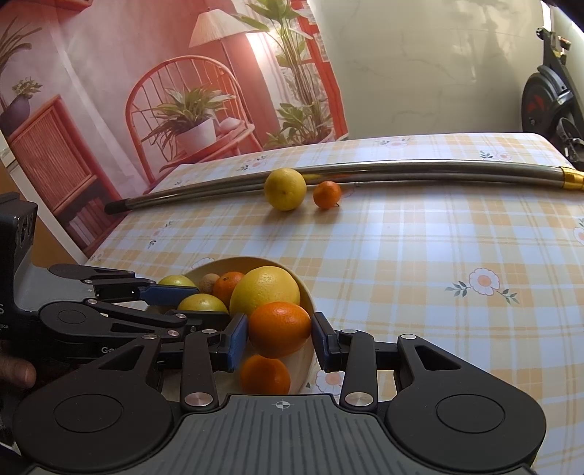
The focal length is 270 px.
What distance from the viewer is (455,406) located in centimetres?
4.7

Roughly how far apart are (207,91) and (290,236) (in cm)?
72.5

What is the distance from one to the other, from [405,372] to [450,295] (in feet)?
0.539

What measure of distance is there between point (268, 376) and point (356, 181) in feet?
0.914

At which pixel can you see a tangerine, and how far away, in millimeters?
[280, 325], 130 millimeters

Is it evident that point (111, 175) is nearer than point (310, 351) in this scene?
No

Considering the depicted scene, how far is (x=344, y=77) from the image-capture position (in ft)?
3.573

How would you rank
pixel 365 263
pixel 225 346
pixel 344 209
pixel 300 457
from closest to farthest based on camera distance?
pixel 300 457 < pixel 225 346 < pixel 365 263 < pixel 344 209

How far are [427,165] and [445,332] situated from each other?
21.6 centimetres

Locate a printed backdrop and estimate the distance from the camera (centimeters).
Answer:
[182,91], 71.4 centimeters

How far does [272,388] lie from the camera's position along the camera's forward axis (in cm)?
15.4

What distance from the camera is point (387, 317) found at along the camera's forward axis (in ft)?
0.680

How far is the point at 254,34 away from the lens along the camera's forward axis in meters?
0.751

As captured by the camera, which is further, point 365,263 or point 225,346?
point 365,263

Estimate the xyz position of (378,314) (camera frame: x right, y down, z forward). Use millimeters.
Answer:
(82, 48, 213)

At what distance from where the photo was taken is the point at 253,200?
41.5 cm

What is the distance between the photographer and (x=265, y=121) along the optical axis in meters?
0.950

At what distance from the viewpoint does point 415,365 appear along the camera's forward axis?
6.8cm

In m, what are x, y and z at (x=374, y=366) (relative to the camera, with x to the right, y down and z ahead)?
(0.028, 0.032, 0.072)
